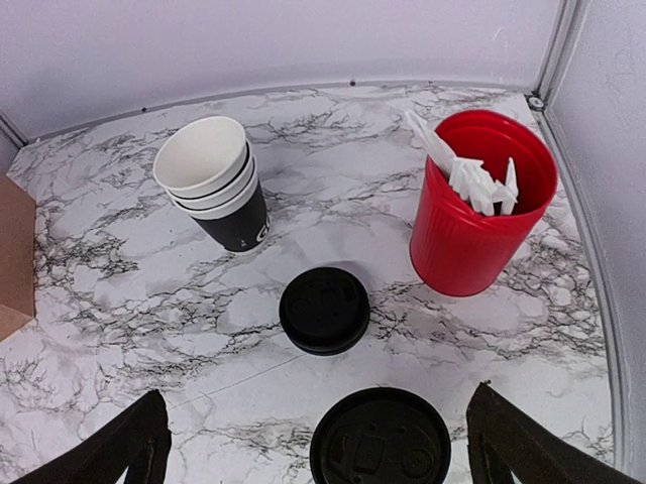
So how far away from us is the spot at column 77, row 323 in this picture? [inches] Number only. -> 15.0
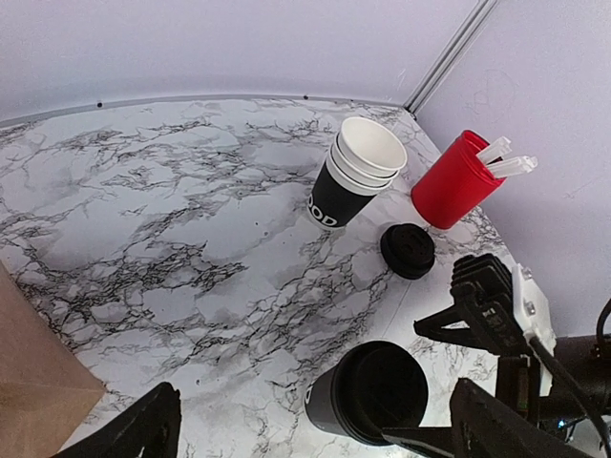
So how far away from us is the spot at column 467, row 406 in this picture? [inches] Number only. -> 3.1
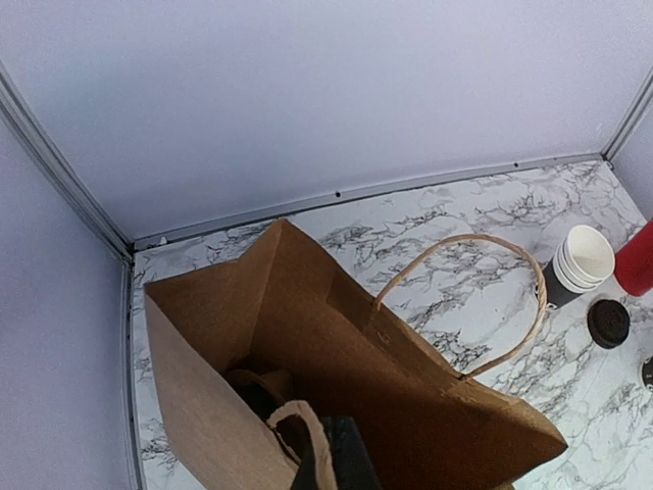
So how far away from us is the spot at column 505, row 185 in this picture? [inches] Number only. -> 25.1
